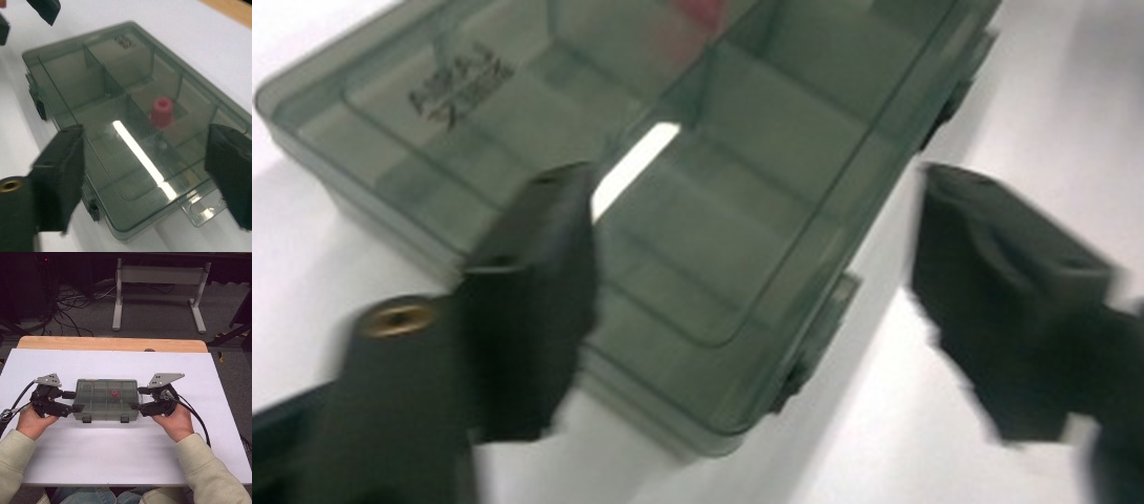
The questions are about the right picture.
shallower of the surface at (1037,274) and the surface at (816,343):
The surface at (1037,274)
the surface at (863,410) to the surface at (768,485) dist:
0.037 metres
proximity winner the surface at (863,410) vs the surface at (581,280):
The surface at (581,280)
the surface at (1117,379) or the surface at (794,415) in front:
The surface at (1117,379)
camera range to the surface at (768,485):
0.162 metres
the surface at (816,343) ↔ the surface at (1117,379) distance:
0.083 metres
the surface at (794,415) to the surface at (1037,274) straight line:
0.108 metres
